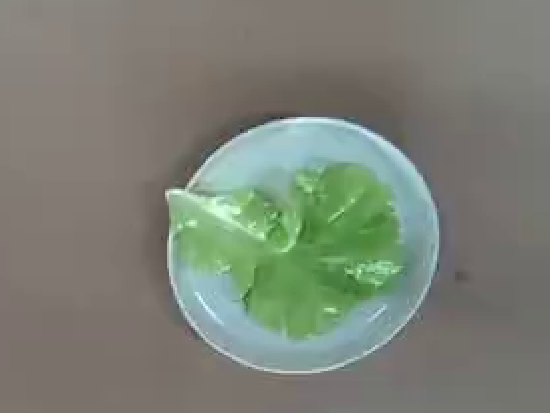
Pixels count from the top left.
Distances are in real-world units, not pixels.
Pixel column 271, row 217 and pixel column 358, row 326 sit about 110 millimetres from each other.
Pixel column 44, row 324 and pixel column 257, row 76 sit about 234 millimetres from each other.
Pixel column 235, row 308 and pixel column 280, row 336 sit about 41 millimetres from each other.
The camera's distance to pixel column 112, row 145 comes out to 524 millimetres.
